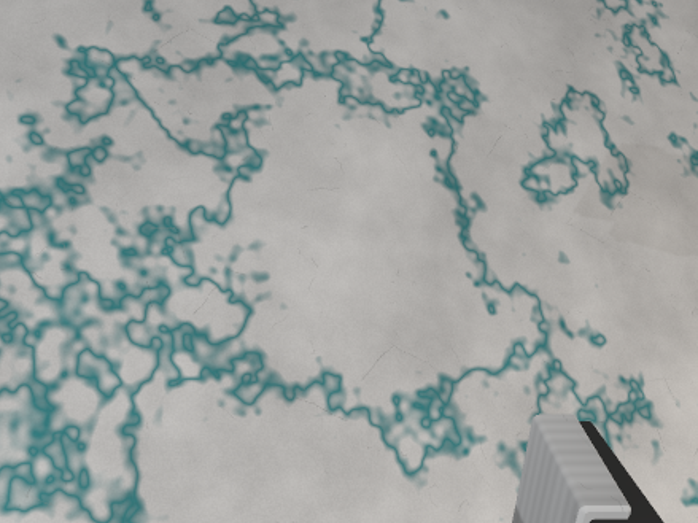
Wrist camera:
| the point at 643,282 distance (gripper tips) | 13 in |
